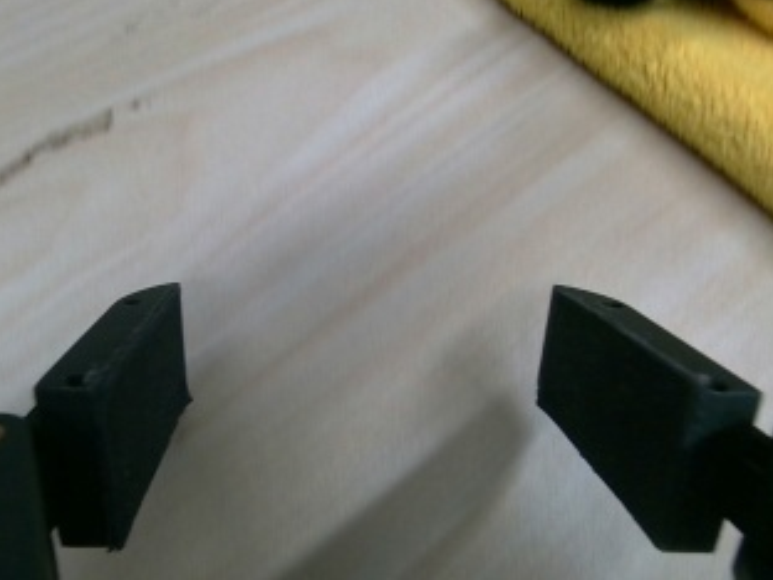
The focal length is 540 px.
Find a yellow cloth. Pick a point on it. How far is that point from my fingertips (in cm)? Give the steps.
Where the fingertips would meet: pixel (363, 318), depth ≈ 11.4 cm
Yellow cloth: pixel (742, 92), depth ≈ 12.7 cm
Ahead = object depth - fingertip depth = 12.7 - 11.4 = 1.3 cm
Right of the fingertips ≈ 9.2 cm
Down from the fingertips ≈ -5.3 cm
Total distance = √(ahead² + right² + down²) = √(1.3² + 9.2² + (-5.3)²) = 10.7 cm
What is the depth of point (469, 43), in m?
0.147
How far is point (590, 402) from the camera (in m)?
0.082
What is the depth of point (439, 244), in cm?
12.5
